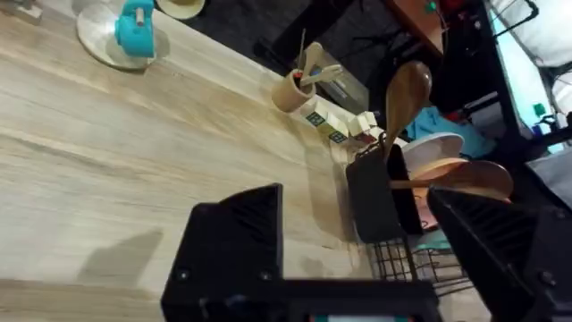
Quick one: depth of point (122, 29), in inches? Just the number. -> 15.0
How far away does point (116, 99) sit from the point where this was shot, in inches? Just the number. -> 16.7
Find the depth of point (493, 31). (Unit: inches) Just the number. -> 77.1
